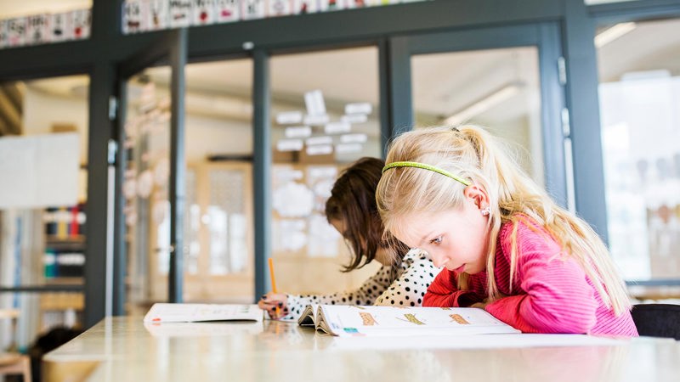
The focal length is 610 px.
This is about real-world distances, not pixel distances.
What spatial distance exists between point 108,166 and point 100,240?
0.39m

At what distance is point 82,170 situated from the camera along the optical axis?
11.5 feet

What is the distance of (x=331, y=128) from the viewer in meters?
3.13

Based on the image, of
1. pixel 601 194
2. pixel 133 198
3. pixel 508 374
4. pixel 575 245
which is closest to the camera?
pixel 508 374

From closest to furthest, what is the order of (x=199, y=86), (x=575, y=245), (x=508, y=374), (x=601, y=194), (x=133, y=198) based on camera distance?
(x=508, y=374)
(x=575, y=245)
(x=601, y=194)
(x=133, y=198)
(x=199, y=86)

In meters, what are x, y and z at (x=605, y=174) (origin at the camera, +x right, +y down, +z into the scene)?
(1.19, -0.07, 2.76)

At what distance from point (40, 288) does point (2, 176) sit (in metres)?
0.71

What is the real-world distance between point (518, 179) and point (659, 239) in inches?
89.5

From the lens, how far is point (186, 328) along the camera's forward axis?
1.04 metres

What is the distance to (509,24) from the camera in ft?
9.20

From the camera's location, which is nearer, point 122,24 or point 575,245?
point 575,245

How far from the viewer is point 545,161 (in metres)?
2.76

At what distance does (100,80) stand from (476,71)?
77.3 inches

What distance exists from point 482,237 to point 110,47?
276cm

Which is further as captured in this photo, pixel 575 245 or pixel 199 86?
pixel 199 86

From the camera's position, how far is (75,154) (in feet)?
11.6

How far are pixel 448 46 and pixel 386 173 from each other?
6.14ft

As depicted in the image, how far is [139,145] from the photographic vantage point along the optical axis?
326cm

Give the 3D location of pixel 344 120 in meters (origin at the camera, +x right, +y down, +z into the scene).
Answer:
(0.02, -0.36, 3.10)

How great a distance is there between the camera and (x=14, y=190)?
355cm

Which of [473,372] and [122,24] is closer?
[473,372]

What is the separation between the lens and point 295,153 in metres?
3.14

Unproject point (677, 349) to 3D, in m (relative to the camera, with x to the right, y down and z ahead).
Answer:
(0.36, 0.17, 0.65)
